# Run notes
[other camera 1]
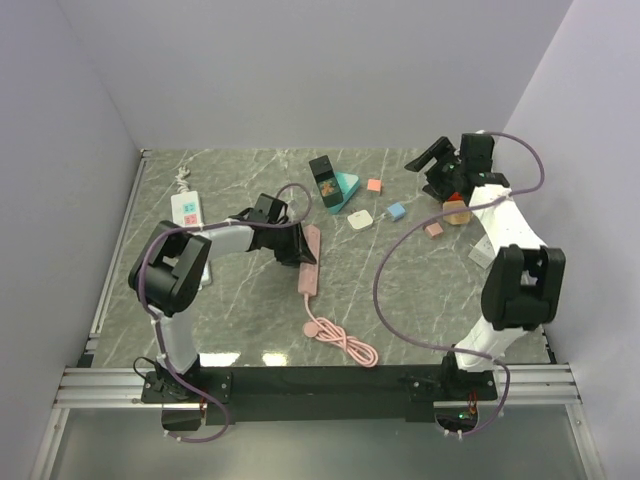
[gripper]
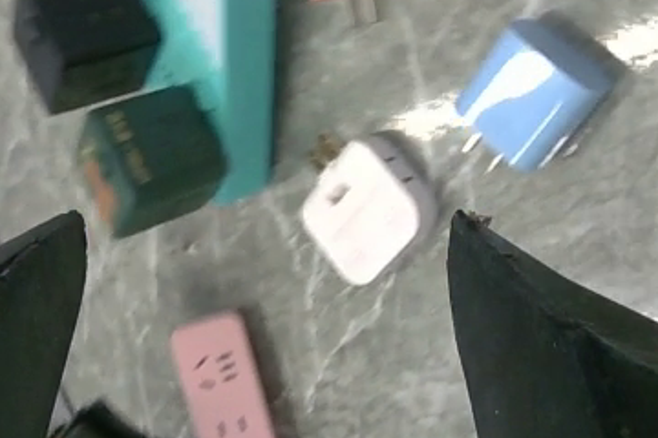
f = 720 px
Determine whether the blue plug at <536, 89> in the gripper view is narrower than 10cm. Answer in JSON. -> {"estimate": true}
